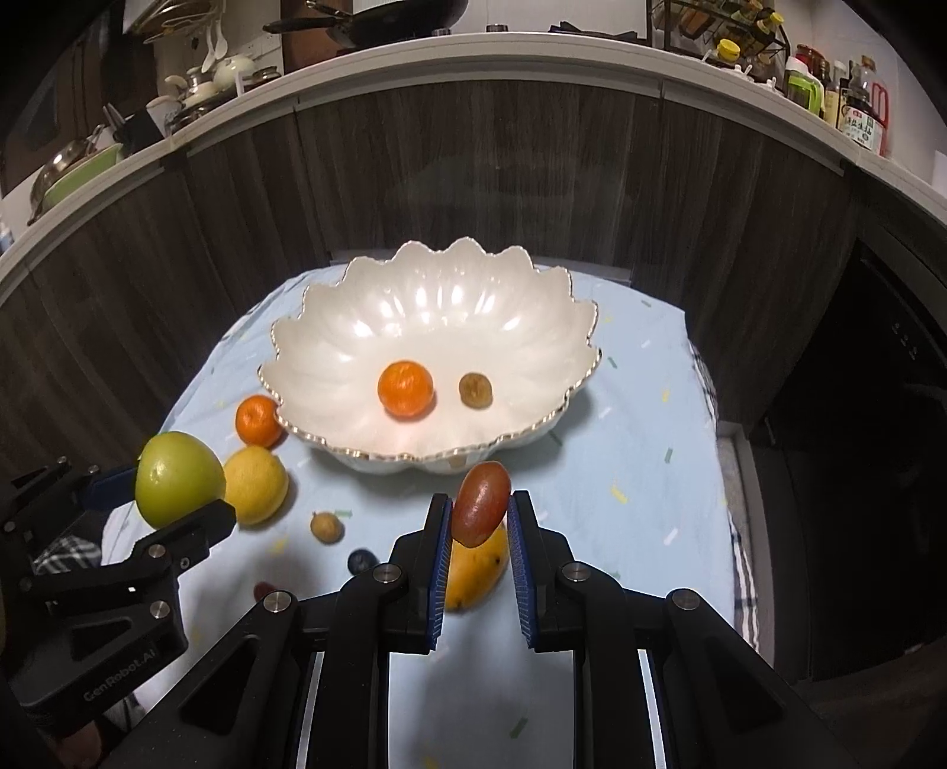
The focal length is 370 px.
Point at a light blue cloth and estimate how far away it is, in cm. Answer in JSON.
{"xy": [626, 476], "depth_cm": 25.5}
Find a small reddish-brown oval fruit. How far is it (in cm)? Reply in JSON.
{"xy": [481, 503], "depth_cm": 11.4}
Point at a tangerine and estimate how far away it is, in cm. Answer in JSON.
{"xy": [406, 385], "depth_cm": 27.9}
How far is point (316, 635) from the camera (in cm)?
6.4
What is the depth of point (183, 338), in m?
0.67
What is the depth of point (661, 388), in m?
0.31
